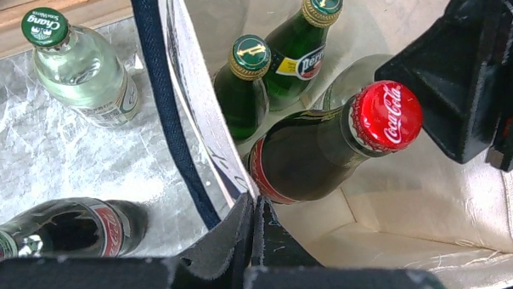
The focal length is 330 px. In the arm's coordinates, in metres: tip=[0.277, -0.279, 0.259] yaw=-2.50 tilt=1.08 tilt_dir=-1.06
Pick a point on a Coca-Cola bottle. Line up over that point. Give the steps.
Coca-Cola bottle: pixel (314, 148)
Where the gripper would land: (218, 215)
Offset right in the image: about 0.030 m
Offset up in the image: about 0.029 m
Image right, in the arm's axes = (cos(yaw), sin(yaw)) = (cos(-2.50), sin(-2.50)) = (-0.801, -0.598)
Image up, in the arm's axes = (-sin(yaw), cos(yaw)) = (0.598, -0.801)
Move = offset right * image right + offset up * image up = 0.030 * (-0.801, -0.598) + 0.029 * (0.598, -0.801) = (-0.007, -0.041) m
Goal = tip + move = (0.277, -0.279) + (-0.007, -0.041) = (0.270, -0.320) m
Length of the move = sqrt((-0.007)^2 + (-0.041)^2) = 0.042 m
Lined up before the move (within 0.02 m)? 0.042 >= 0.02, so no
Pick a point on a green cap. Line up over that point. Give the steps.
Green cap: pixel (44, 25)
Where the gripper would land: (218, 215)
Offset right in the image: about -0.128 m
Offset up in the image: about 0.114 m
Image right, in the arm's axes = (cos(yaw), sin(yaw)) = (cos(-2.50), sin(-2.50)) = (-0.801, -0.598)
Image up, in the arm's axes = (-sin(yaw), cos(yaw)) = (0.598, -0.801)
Move = offset right * image right + offset up * image up = -0.128 * (-0.801, -0.598) + 0.114 * (0.598, -0.801) = (0.171, -0.015) m
Goal = tip + move = (0.277, -0.279) + (0.171, -0.015) = (0.448, -0.294) m
Length of the move = sqrt(0.171^2 + (-0.015)^2) = 0.172 m
Lined up before the move (within 0.02 m)? 0.172 >= 0.02, so no
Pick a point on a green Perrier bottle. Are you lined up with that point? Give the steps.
Green Perrier bottle: pixel (297, 42)
Where the gripper would land: (218, 215)
Offset right in the image: about 0.049 m
Offset up in the image: about 0.139 m
Image right, in the arm's axes = (cos(yaw), sin(yaw)) = (cos(-2.50), sin(-2.50)) = (-0.801, -0.598)
Image up, in the arm's axes = (-sin(yaw), cos(yaw)) = (0.598, -0.801)
Move = offset right * image right + offset up * image up = 0.049 * (-0.801, -0.598) + 0.139 * (0.598, -0.801) = (0.044, -0.141) m
Goal = tip + move = (0.277, -0.279) + (0.044, -0.141) = (0.321, -0.420) m
Length of the move = sqrt(0.044^2 + (-0.141)^2) = 0.148 m
Lined up (within 0.02 m)? 0.148 >= 0.02, so no
